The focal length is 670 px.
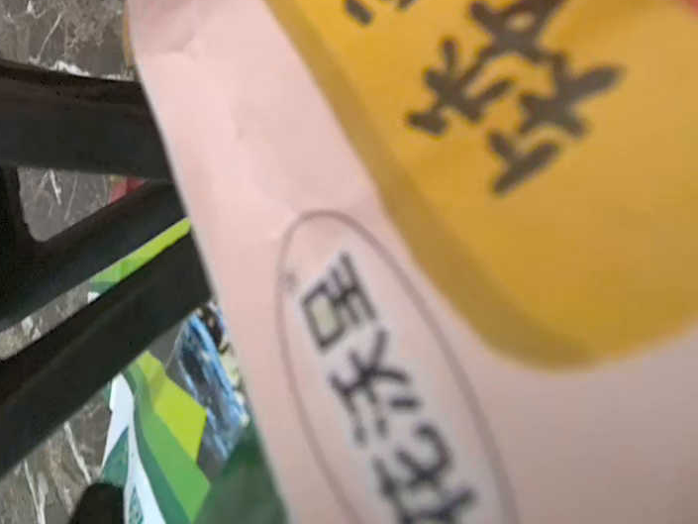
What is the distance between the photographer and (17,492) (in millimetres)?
271

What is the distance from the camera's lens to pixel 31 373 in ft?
0.332

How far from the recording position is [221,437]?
16.9 centimetres

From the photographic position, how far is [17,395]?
99 millimetres

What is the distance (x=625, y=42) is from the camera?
0.060m

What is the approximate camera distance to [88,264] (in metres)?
0.157

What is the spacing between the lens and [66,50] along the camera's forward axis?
24.7 centimetres

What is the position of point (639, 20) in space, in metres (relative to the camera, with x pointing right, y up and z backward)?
(0.023, 0.019, -0.059)

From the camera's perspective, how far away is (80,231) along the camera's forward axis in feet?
0.513

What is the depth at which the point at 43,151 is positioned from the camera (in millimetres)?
93
